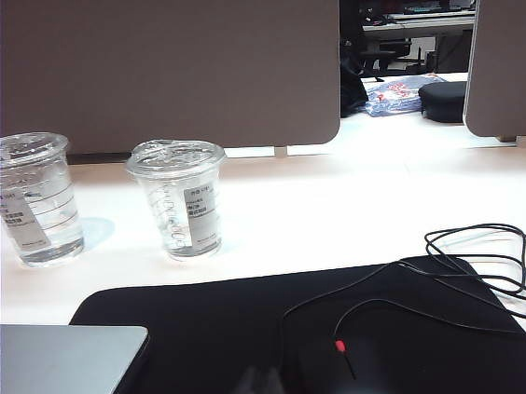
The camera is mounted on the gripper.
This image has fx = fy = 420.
1. How far is the laptop at pixel (65, 373) from where the fingertips are, in cm? Roughly is fine. Tell me briefly.
About 24 centimetres from the laptop at pixel (65, 373).
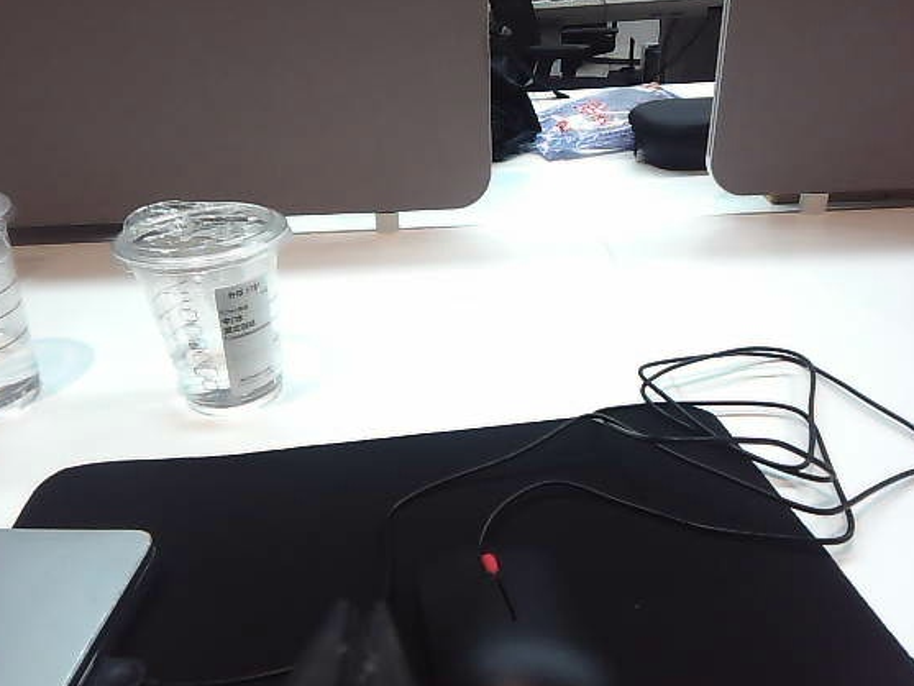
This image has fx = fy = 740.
2. How far is the laptop at pixel (10, 611) from where the fingertips are, in cm? Roughly is fine. Tell me briefly.
About 24 centimetres from the laptop at pixel (10, 611).
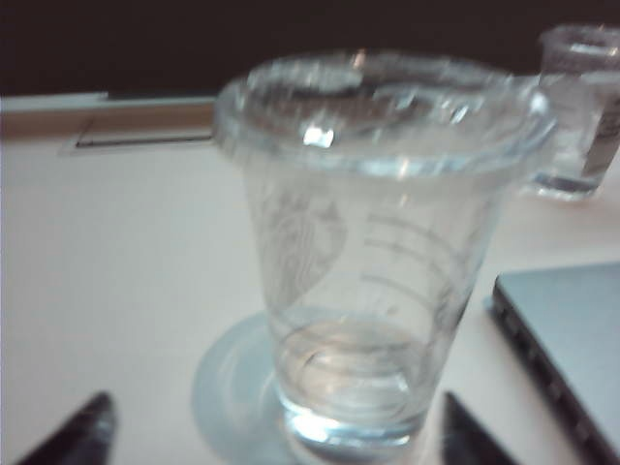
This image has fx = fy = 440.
3. How far is the laptop from where the fingertips are, in cm? Roughly is fine. Tell me briefly.
About 19 centimetres from the laptop.
